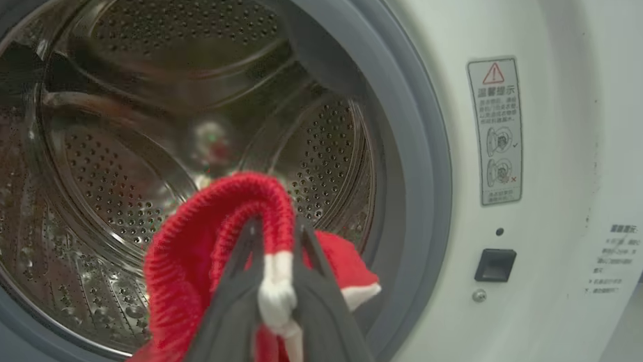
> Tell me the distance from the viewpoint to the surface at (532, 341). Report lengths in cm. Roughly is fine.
23
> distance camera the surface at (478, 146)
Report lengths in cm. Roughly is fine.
19
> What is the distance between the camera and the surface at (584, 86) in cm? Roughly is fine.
18
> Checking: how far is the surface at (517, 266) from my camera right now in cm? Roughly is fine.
22
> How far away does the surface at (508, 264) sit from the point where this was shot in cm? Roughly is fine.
22
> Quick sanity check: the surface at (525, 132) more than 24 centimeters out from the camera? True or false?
false
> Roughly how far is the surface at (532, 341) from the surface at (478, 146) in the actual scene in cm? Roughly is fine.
14
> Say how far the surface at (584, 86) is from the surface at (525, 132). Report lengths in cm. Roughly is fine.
3
